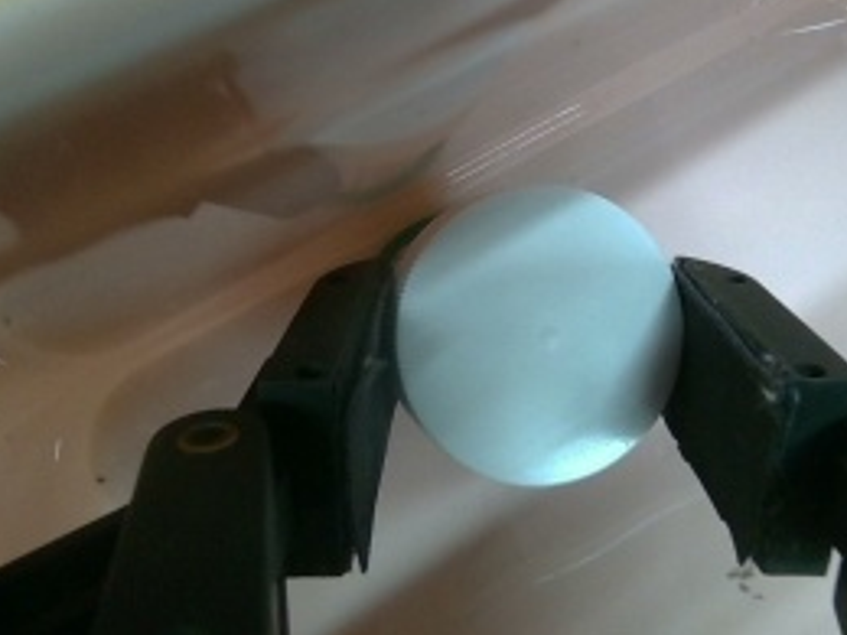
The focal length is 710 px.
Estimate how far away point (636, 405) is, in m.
0.095
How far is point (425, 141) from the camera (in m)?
0.142
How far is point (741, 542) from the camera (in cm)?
8.0
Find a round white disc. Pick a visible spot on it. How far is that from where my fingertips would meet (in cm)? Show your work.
Where the fingertips would meet: pixel (523, 317), depth: about 11.4 cm
Round white disc: pixel (535, 314), depth: about 9.2 cm
Ahead = object depth - fingertip depth = 9.2 - 11.4 = -2.2 cm
Right of the fingertips: about 0.0 cm
Down from the fingertips: about -0.2 cm
Total distance = sqrt(ahead^2 + right^2 + down^2) = sqrt((-2.2)^2 + 0.0^2 + (-0.2)^2) = 2.2 cm
